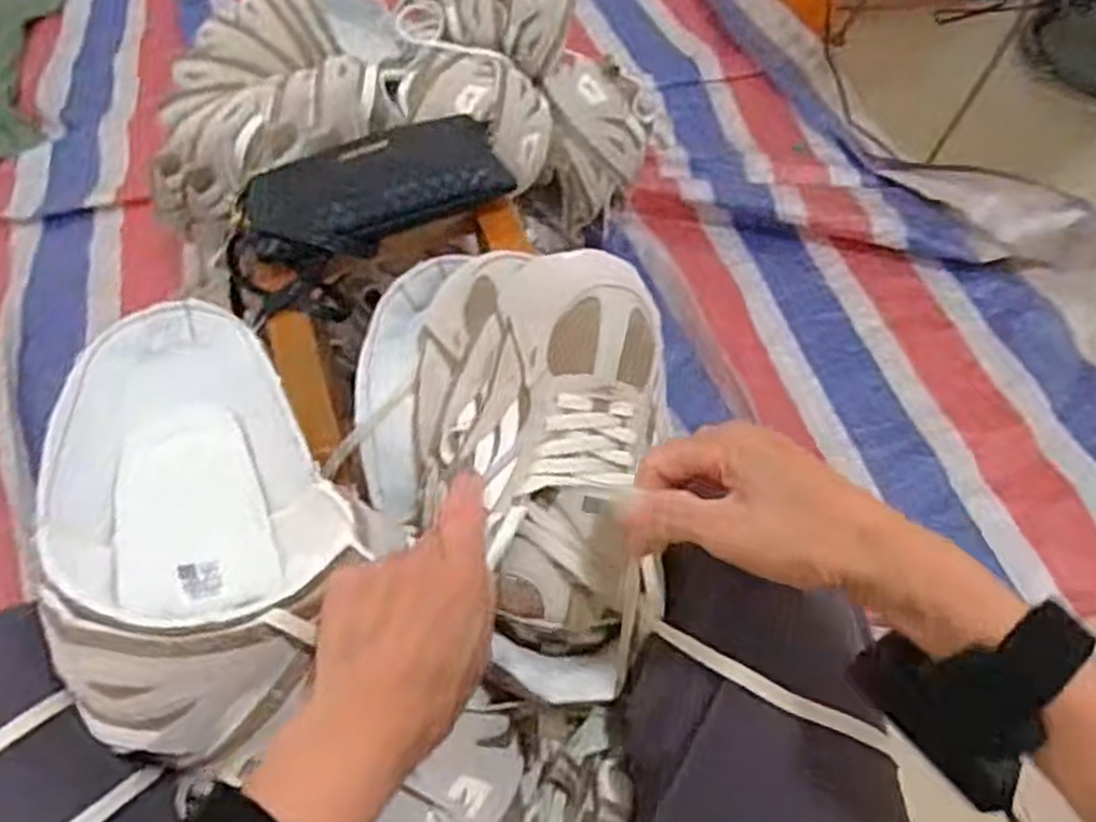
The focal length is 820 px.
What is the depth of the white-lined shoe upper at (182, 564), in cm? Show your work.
Endpoints: (199, 300), (199, 769)
Actual size ≈ 26.4 cm
Size in pixels = 769 - 300 = 469 px
Depth = focal length × actual size / size in pixels = 820 × 26.4 / 469 = 46.2 cm
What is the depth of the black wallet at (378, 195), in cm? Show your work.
Endpoints: (243, 230), (492, 147)
Actual size ≈ 22.3 cm
Size in pixels = √((492 - 243)² + (230 - 147)²) = 262 px
Depth = focal length × actual size / size in pixels = 820 × 22.3 / 262 = 69.8 cm
